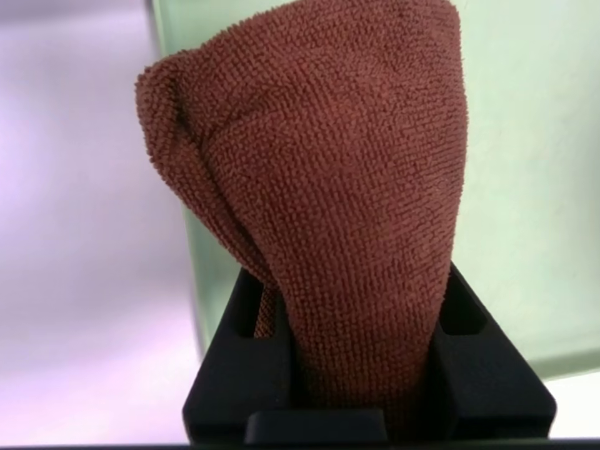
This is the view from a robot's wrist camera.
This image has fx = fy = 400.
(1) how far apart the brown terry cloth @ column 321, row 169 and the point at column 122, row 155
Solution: 6.9in
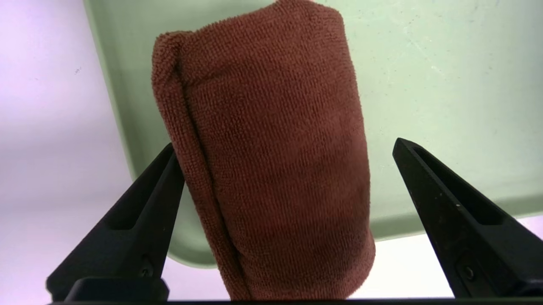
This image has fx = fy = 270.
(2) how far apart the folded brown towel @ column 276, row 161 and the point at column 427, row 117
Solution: 4.5in
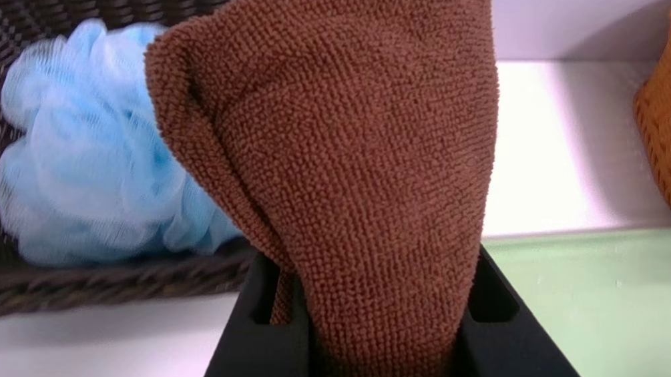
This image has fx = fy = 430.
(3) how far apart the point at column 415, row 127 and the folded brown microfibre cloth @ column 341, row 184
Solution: 0.6in
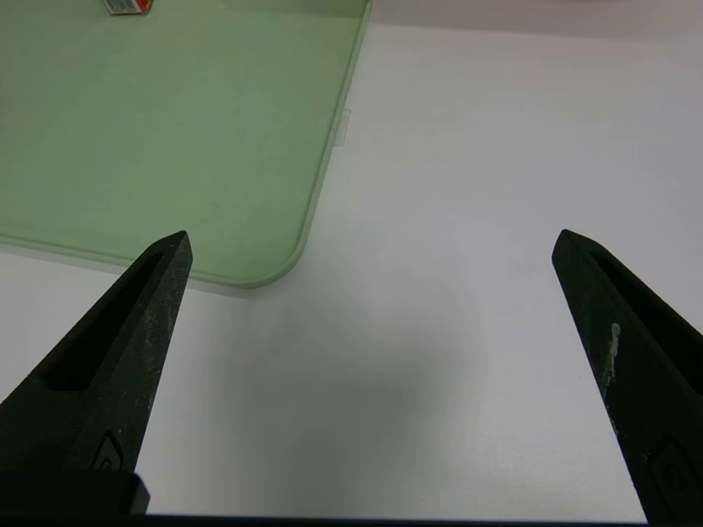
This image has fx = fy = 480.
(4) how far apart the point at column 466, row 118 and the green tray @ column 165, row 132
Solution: 7.9in
